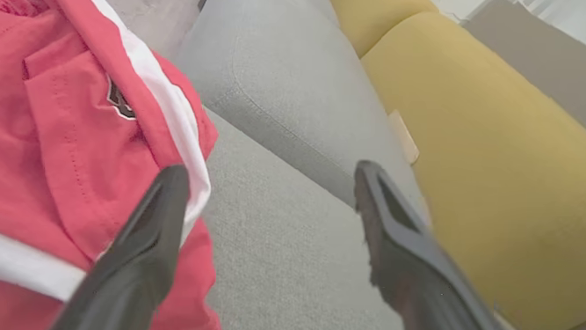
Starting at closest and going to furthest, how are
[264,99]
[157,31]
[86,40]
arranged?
[86,40], [264,99], [157,31]

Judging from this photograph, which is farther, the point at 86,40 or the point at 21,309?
the point at 86,40

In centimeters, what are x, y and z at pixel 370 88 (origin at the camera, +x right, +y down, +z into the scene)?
(23.0, -22.9, 128.5)

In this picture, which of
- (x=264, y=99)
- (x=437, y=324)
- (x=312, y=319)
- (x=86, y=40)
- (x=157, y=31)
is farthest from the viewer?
(x=157, y=31)

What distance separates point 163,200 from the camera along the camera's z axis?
90 mm

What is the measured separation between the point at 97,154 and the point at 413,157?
3.354 ft

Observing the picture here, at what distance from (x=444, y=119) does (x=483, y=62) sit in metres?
0.225

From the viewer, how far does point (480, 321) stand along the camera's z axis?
67mm

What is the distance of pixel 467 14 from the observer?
1.884m

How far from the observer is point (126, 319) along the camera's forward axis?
68 mm

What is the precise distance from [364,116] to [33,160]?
2.694ft

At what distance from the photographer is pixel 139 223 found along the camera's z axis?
0.084 meters

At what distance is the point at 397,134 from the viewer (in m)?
1.232

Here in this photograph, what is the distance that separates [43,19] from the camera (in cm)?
20.2

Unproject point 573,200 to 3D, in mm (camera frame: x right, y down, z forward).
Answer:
(492, 61, 777)

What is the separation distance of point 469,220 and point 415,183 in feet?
0.455

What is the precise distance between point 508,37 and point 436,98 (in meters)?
0.653

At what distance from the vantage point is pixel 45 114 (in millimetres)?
180

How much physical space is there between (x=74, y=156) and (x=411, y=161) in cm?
101.8

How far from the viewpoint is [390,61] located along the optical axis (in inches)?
60.19

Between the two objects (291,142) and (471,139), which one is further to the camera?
(471,139)

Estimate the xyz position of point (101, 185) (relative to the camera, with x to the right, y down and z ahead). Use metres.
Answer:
(-0.087, 0.009, 0.191)

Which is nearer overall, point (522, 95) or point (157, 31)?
point (522, 95)
